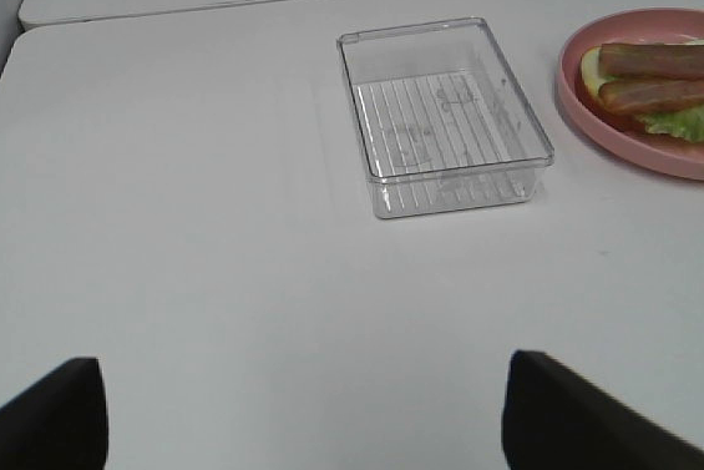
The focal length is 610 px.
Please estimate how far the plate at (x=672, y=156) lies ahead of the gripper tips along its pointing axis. 349 mm.
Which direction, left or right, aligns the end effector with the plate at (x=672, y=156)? Right.
